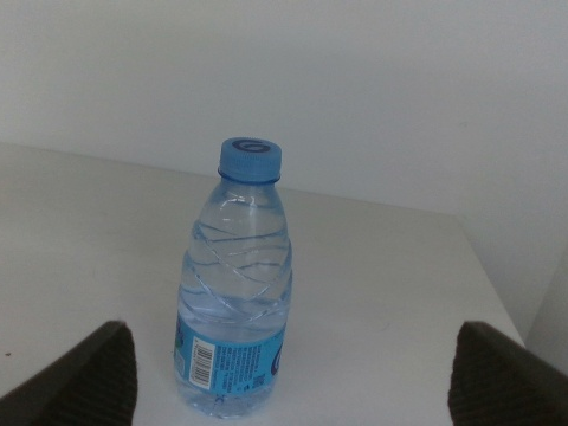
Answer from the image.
The bottle at pixel column 234, row 295 and the blue cap at pixel column 250, row 155 sit about 0.073 m from each other.
To grasp the blue cap at pixel column 250, row 155, the gripper must open about 0.032 m.
The blue cap at pixel column 250, row 155 is at a depth of 0.268 m.
